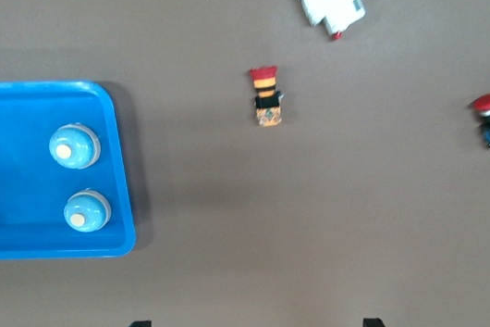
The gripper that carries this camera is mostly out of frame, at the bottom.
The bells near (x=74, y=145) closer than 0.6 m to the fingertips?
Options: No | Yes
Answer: Yes
